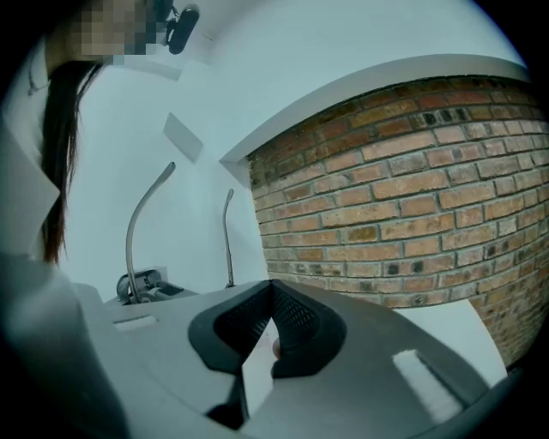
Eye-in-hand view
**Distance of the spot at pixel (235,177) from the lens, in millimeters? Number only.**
569

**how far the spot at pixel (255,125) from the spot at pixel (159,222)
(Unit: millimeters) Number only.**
491

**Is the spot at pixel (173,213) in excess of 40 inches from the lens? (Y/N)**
N

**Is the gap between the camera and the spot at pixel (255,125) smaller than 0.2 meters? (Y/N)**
N

